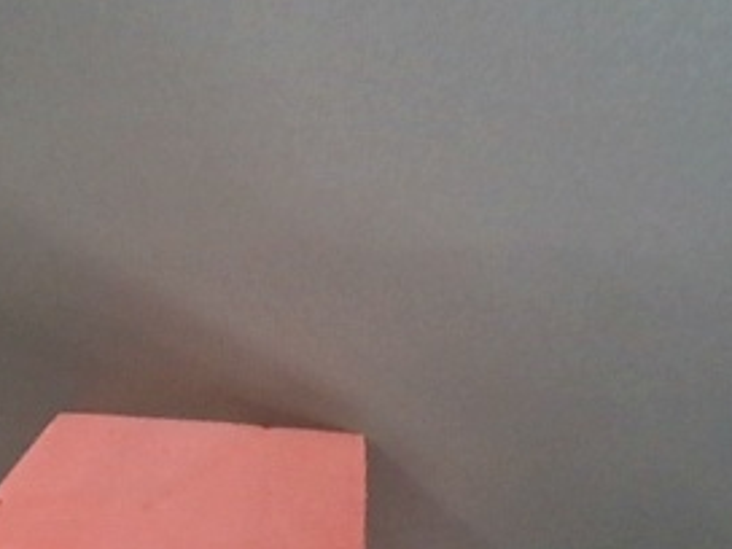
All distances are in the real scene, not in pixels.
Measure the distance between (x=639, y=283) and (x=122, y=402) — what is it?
98 millimetres

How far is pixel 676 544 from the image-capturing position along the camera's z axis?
0.207 m

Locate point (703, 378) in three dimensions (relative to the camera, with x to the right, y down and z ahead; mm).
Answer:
(60, 19, 195)

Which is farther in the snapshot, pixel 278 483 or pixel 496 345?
pixel 496 345

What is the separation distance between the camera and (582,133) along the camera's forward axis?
7.14 inches

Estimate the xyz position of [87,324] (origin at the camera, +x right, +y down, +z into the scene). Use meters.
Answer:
(-0.053, 0.009, 0.194)

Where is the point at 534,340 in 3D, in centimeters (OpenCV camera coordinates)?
(3.0, 1.2, 19.4)

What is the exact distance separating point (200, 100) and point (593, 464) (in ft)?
0.326

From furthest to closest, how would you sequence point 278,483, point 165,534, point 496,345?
point 496,345 > point 278,483 > point 165,534

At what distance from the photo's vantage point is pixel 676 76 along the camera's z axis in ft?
0.584

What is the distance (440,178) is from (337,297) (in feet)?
0.092

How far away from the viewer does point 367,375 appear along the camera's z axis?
0.645 ft

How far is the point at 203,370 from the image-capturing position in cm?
19.7

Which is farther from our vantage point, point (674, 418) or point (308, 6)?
point (674, 418)

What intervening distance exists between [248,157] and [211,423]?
0.053 m

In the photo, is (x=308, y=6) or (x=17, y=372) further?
(x=17, y=372)

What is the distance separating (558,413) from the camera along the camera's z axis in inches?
7.81

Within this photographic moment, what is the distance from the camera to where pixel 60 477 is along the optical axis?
0.556 feet

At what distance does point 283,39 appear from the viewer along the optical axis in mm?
177

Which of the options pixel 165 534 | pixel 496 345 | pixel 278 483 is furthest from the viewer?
pixel 496 345

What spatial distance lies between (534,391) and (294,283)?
0.049m

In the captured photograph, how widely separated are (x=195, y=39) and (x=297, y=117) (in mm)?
21

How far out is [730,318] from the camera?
0.627 ft
